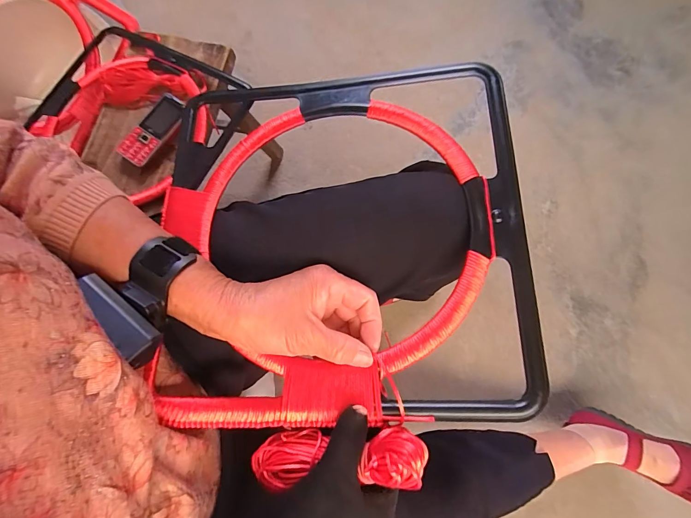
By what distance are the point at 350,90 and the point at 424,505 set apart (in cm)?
49.4

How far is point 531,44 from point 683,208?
606 millimetres

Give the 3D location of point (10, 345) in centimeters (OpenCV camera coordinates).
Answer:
(-16.7, 4.3, 17.1)

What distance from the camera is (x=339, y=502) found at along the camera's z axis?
0.767 feet

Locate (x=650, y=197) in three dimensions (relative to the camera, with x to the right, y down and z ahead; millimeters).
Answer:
(745, -150, 840)

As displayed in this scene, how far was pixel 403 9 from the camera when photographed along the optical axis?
42.95 inches

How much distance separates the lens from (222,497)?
334 mm

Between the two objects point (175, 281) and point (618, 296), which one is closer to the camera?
point (175, 281)

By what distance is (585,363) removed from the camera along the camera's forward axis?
76.6 cm

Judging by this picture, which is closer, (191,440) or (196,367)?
(191,440)

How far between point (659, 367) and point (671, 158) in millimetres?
516

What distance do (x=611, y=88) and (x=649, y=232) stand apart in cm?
40.6

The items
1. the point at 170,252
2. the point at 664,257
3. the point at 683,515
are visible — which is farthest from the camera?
the point at 664,257

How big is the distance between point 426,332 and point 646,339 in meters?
0.791

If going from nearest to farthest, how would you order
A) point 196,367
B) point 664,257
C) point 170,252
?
1. point 170,252
2. point 196,367
3. point 664,257

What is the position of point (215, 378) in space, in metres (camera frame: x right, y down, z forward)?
(-0.123, 0.113, 0.326)

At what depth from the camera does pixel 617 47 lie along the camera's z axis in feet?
3.113

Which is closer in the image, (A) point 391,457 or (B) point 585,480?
(A) point 391,457

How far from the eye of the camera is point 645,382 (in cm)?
75.7

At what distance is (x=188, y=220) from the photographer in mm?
331

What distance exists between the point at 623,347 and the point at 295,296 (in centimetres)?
85.9

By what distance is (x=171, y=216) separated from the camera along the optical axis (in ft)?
1.091

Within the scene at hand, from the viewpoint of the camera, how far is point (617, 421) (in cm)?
67.4
